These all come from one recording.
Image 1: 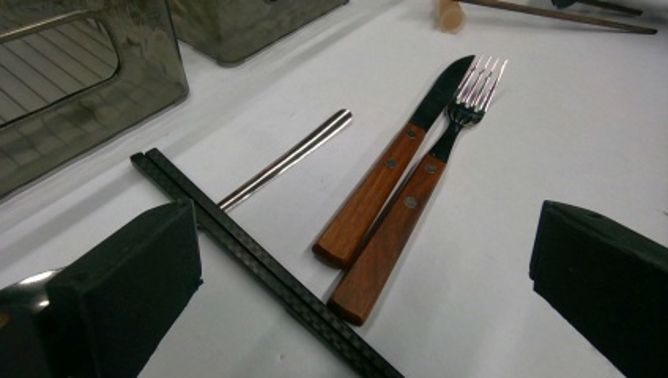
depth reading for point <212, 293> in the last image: 0.135m
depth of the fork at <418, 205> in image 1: 0.162m
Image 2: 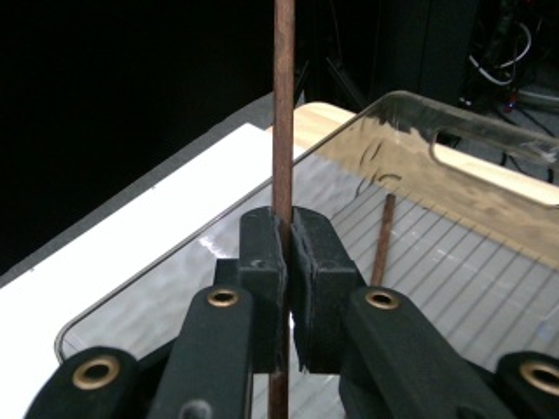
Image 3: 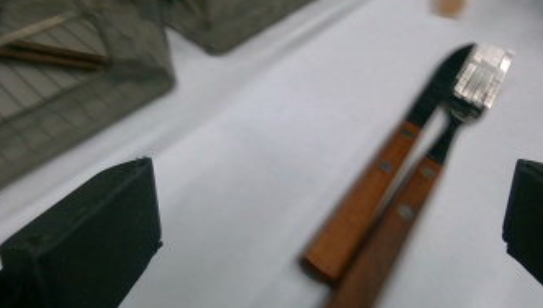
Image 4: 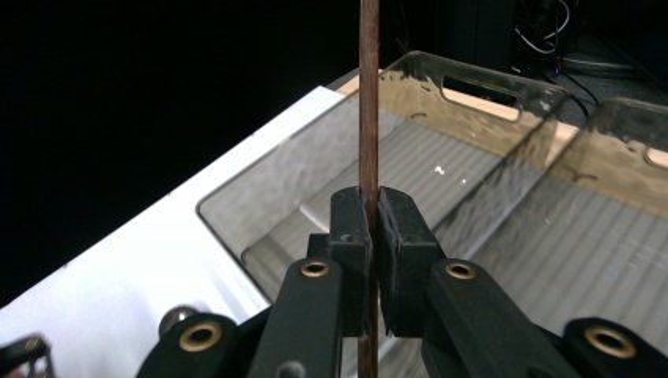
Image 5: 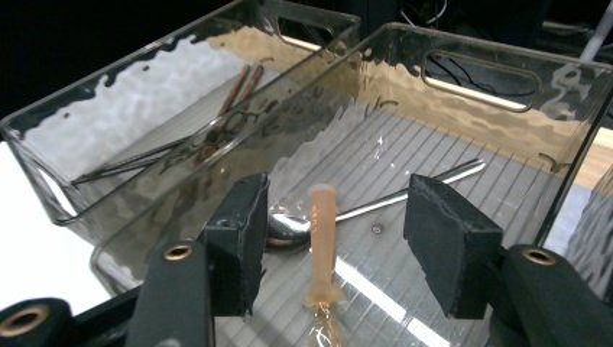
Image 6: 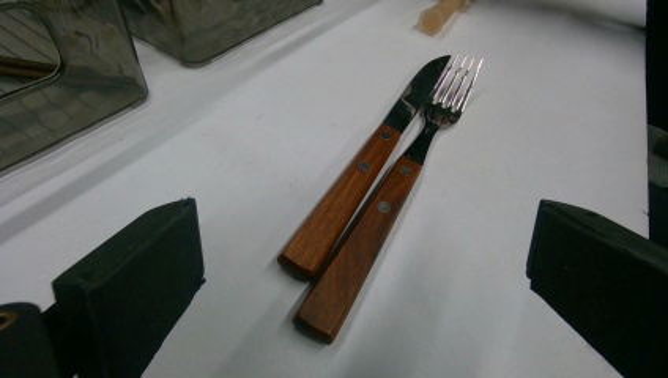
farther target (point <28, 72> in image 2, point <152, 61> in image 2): point <152, 61> in image 2
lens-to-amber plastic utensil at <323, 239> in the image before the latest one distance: 0.201m
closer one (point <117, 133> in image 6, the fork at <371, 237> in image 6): the fork at <371, 237> in image 6
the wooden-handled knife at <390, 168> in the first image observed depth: 0.174m
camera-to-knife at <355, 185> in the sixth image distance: 0.158m
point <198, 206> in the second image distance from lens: 0.326m
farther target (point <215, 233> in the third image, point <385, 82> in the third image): point <385, 82> in the third image
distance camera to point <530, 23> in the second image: 1.298m
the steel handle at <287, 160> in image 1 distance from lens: 0.181m
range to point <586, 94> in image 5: 0.191m
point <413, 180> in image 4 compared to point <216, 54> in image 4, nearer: point <413, 180> in image 4
